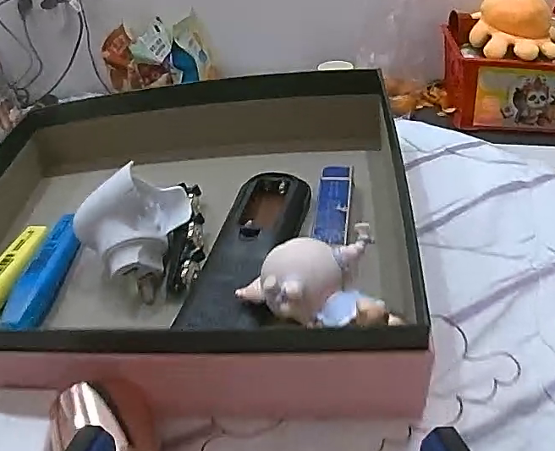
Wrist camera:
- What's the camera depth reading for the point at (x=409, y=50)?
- 1.088 m.
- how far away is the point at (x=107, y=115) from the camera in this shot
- 0.390 m.
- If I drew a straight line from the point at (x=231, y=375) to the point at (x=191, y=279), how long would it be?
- 0.088 m.
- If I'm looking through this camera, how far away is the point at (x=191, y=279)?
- 0.277 m.
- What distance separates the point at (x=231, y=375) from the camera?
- 0.199 m.
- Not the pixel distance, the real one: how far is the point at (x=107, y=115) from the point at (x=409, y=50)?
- 0.870 m.
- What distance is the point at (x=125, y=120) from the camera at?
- 0.391 m.
